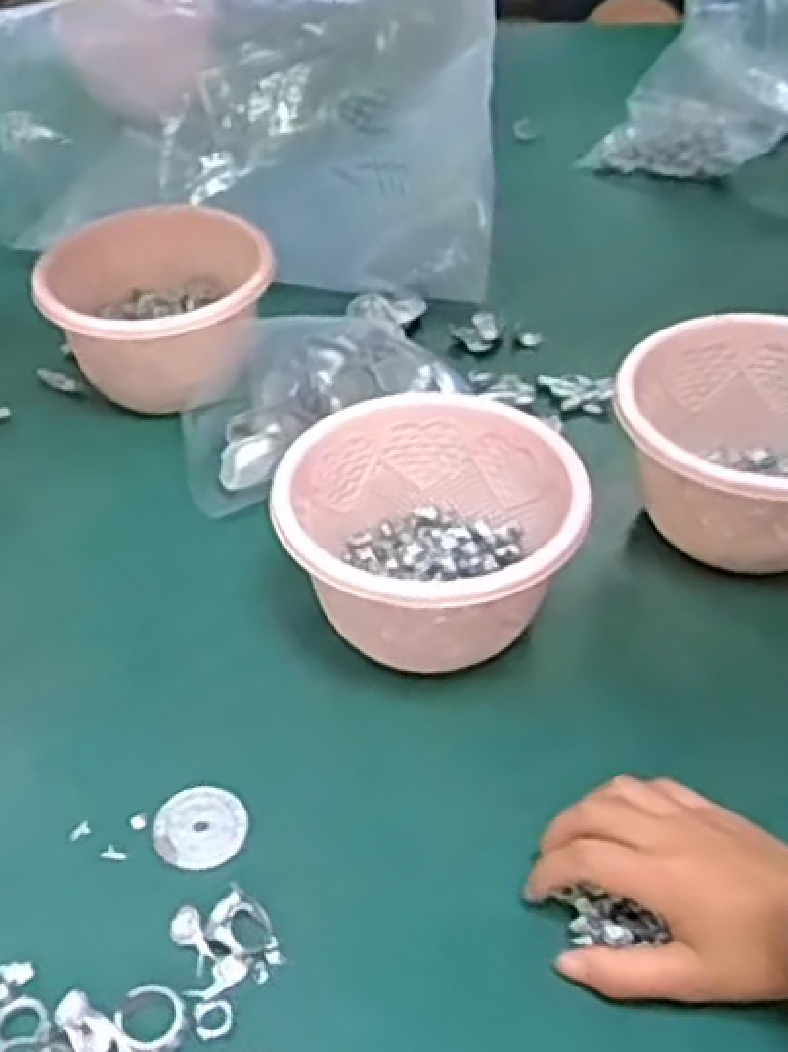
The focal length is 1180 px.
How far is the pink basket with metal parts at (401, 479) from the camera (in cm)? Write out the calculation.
Edges: (267, 507), (593, 507)
True size ≈ 16.9 cm
Size in the image = 593 - 267 = 326 px
Depth = focal length × true size / size in the image = 1180 × 16.9 / 326 = 61.2 cm
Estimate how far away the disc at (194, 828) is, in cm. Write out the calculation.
Edges: (150, 828), (250, 828)
True size ≈ 4.5 cm
Size in the image = 250 - 150 = 100 px
Depth = focal length × true size / size in the image = 1180 × 4.5 / 100 = 53.1 cm
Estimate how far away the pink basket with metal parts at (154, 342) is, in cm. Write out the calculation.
Edges: (31, 278), (274, 278)
True size ≈ 15.7 cm
Size in the image = 274 - 31 = 243 px
Depth = focal length × true size / size in the image = 1180 × 15.7 / 243 = 76.2 cm
